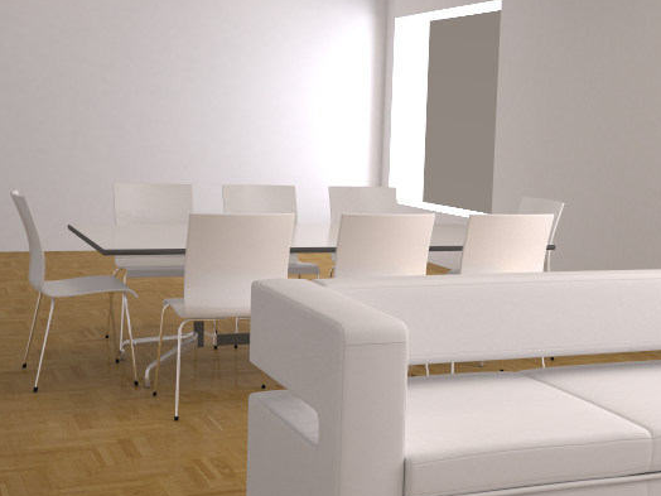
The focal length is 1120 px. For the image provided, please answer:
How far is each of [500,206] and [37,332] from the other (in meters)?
4.28

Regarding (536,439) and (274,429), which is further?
(274,429)

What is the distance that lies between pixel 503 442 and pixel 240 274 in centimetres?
233

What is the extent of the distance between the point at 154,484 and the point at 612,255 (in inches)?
188

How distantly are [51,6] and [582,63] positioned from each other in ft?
17.1

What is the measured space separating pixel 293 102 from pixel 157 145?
58.2 inches

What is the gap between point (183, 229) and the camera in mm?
6264

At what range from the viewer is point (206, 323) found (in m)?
7.41

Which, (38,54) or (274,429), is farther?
(38,54)

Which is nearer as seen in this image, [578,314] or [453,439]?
[453,439]

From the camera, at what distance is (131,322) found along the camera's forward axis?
7.39 m

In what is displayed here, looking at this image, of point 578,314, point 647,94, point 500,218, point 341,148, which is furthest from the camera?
point 341,148

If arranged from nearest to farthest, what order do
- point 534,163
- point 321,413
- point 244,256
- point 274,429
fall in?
point 321,413, point 274,429, point 244,256, point 534,163

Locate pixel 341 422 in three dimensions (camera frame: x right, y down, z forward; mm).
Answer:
(28, 428, 2758)

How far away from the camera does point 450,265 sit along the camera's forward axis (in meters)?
10.6

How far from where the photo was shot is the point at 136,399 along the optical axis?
540 cm

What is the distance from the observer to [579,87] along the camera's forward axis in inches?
332

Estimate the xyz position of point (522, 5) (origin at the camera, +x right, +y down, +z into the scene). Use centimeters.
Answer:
(160, -202, 923)

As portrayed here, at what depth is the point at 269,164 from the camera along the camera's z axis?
11.7m

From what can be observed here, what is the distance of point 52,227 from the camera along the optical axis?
1104cm

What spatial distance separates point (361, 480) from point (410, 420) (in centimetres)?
37

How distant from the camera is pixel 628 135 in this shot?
7.83m

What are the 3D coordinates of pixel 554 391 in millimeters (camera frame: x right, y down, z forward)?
(705, 453, 3476)
